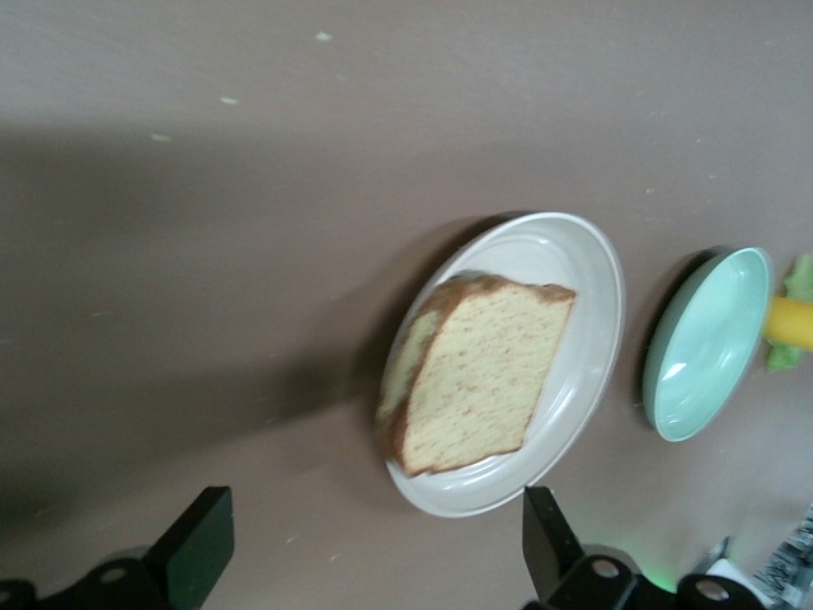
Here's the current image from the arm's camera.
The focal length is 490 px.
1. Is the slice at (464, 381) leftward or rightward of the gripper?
right
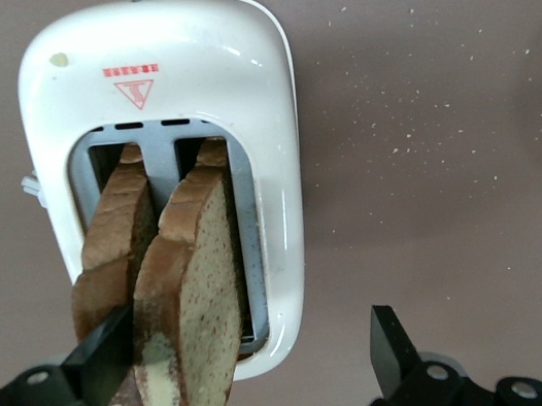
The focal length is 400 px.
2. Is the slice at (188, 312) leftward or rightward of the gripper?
left
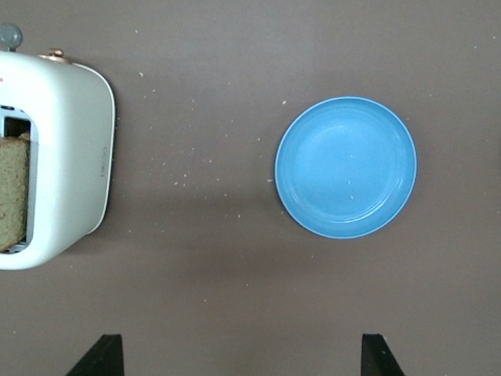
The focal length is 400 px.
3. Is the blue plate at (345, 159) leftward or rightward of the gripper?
right
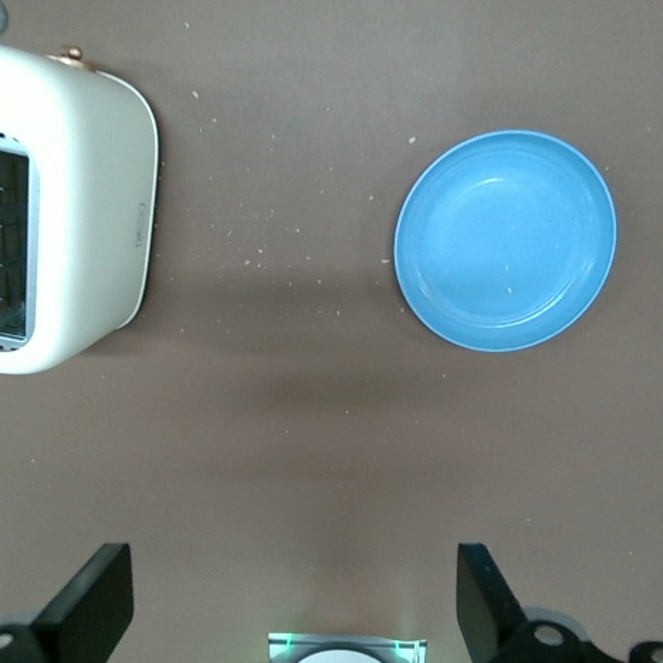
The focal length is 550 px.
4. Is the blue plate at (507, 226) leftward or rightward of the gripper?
right
